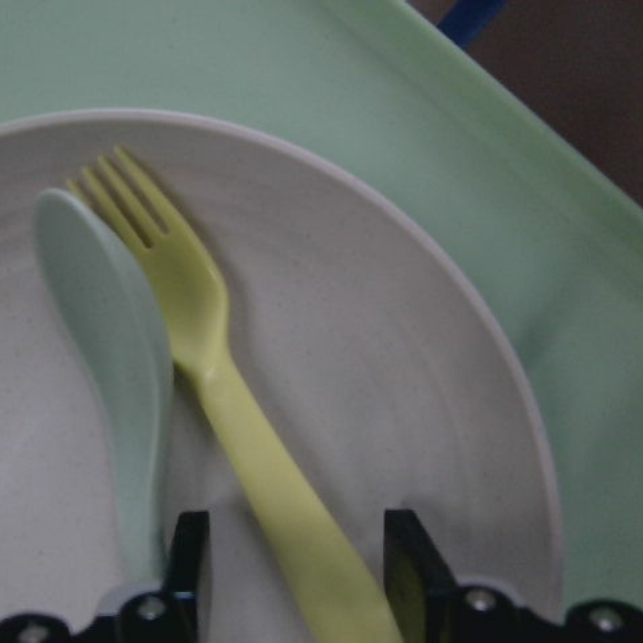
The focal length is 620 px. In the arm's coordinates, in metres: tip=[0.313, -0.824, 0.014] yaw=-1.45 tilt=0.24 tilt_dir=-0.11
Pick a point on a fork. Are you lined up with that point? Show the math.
Fork: pixel (342, 599)
Where the gripper would land: (295, 546)
Offset right in the image ≈ 0.012 m
Offset up in the image ≈ -0.012 m
Image right, in the arm's axes = (cos(yaw), sin(yaw)) = (cos(-1.45), sin(-1.45)) = (0.121, -0.993)
Image up, in the arm's axes = (-sin(yaw), cos(yaw)) = (0.993, 0.121)
Move = offset right × image right + offset up × image up = 0.012 × (0.121, -0.993) + (-0.012) × (0.993, 0.121) = (-0.010, -0.013) m
Goal = tip + move = (0.313, -0.824) + (-0.010, -0.013) = (0.303, -0.837) m
Length of the move = √((-0.010)² + (-0.013)²) = 0.016 m
Lined up (within 0.02 m)? 0.016 < 0.02, so yes
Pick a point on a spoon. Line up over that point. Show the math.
Spoon: pixel (101, 288)
Where the gripper would land: (295, 546)
Offset right in the image ≈ -0.050 m
Offset up in the image ≈ 0.069 m
Image right, in the arm's axes = (cos(yaw), sin(yaw)) = (cos(-1.45), sin(-1.45)) = (0.121, -0.993)
Image up, in the arm's axes = (-sin(yaw), cos(yaw)) = (0.993, 0.121)
Move = offset right × image right + offset up × image up = -0.050 × (0.121, -0.993) + 0.069 × (0.993, 0.121) = (0.062, 0.058) m
Goal = tip + move = (0.313, -0.824) + (0.062, 0.058) = (0.375, -0.766) m
Length of the move = √(0.062² + 0.058²) = 0.085 m
Lined up before moving (within 0.02 m)? 0.085 ≥ 0.02, so no
